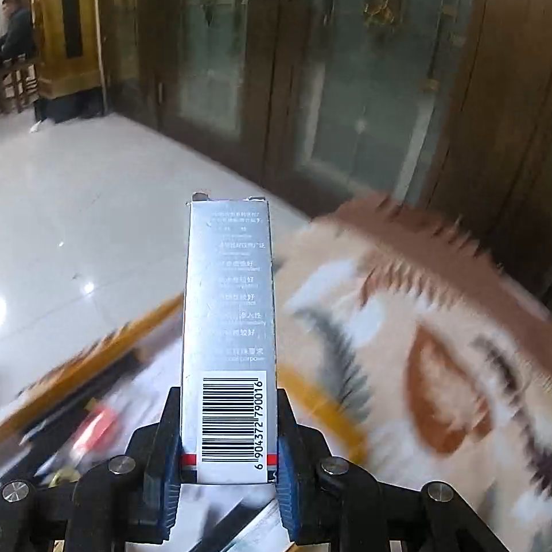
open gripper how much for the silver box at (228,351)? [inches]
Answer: That'd be about 1.1 inches.
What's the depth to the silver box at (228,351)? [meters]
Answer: It's about 0.107 meters away.
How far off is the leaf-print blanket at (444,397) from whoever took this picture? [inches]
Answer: About 11.8 inches from the camera.
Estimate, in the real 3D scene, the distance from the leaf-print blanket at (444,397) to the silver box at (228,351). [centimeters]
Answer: roughly 29.8 centimeters
